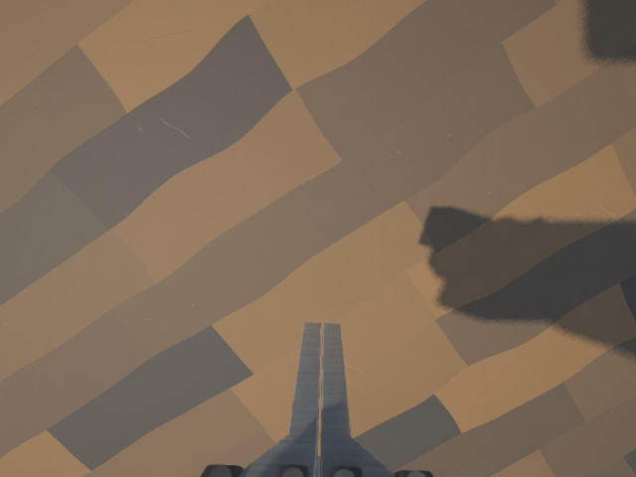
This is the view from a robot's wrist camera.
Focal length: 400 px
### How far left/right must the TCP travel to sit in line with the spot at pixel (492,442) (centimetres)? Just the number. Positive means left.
-10.4

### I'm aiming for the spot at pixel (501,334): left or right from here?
right

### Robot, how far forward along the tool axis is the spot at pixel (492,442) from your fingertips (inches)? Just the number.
1.7

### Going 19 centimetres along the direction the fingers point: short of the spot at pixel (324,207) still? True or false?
False

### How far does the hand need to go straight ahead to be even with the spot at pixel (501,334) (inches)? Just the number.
2.7

